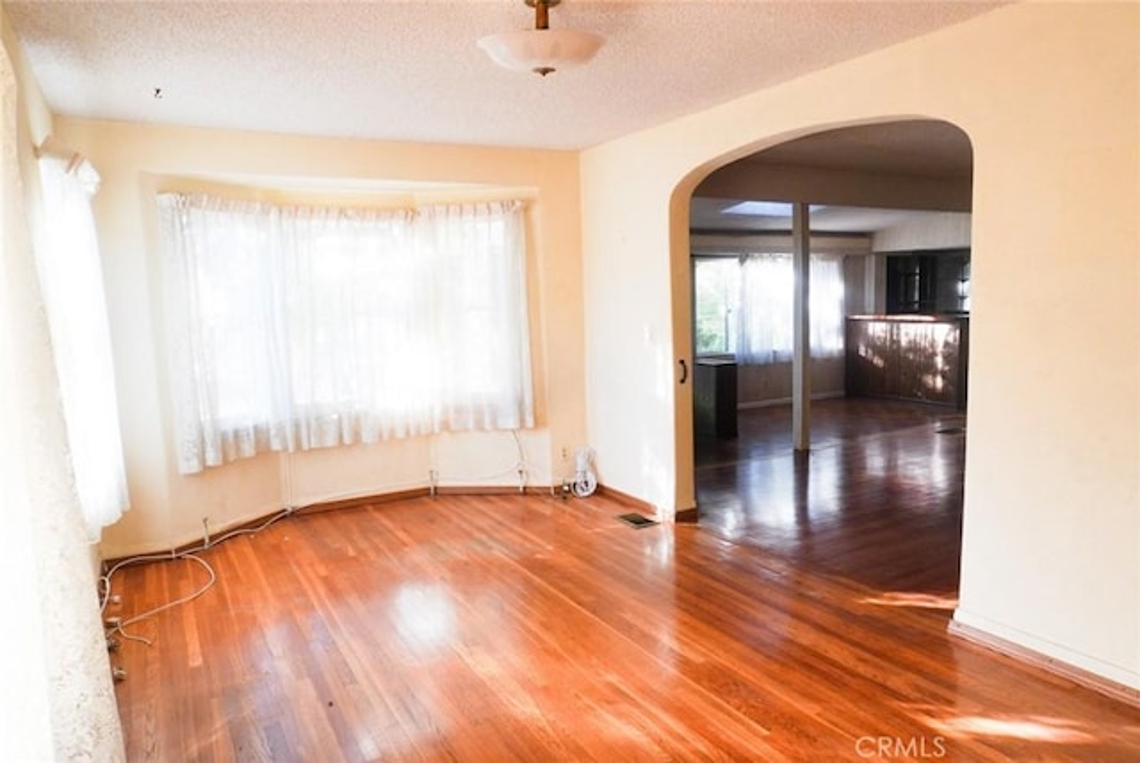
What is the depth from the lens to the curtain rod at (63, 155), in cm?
315.1
